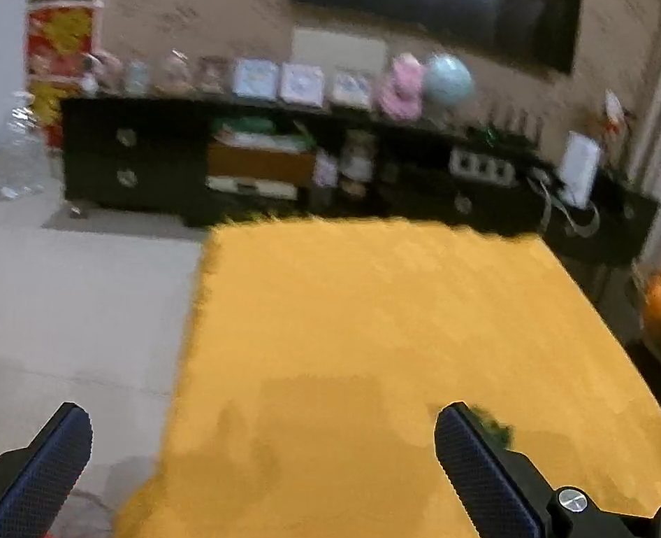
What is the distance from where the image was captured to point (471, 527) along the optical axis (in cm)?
24.9

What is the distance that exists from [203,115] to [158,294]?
584mm

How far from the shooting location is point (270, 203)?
1.432 meters

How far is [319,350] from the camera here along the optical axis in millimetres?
385

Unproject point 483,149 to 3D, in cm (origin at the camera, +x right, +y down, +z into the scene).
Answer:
(51.9, -39.6, 134.7)

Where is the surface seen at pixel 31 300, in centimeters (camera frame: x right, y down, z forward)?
(-76.3, 7.5, 91.9)

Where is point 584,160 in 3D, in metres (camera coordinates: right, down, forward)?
(0.940, -0.396, 1.348)

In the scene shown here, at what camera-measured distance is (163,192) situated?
132.7 cm

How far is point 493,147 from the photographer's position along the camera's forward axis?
1349 mm

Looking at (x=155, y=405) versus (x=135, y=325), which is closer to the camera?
(x=155, y=405)

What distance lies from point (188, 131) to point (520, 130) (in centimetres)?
125.4

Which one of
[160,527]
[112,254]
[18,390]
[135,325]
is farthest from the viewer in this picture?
[112,254]

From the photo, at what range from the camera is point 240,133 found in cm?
134.6

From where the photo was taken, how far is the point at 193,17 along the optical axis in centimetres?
142.4

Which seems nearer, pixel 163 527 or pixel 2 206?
pixel 163 527

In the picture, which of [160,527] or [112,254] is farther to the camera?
[112,254]

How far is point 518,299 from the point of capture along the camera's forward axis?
0.550 meters

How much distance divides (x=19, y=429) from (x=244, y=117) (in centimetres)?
110.7

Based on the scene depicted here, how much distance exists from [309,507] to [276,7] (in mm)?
1683

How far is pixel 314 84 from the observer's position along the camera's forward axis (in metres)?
1.290

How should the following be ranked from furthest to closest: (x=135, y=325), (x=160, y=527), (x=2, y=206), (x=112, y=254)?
(x=2, y=206)
(x=112, y=254)
(x=135, y=325)
(x=160, y=527)

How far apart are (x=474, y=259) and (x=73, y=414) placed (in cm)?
60.7

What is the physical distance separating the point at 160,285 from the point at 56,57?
1174mm
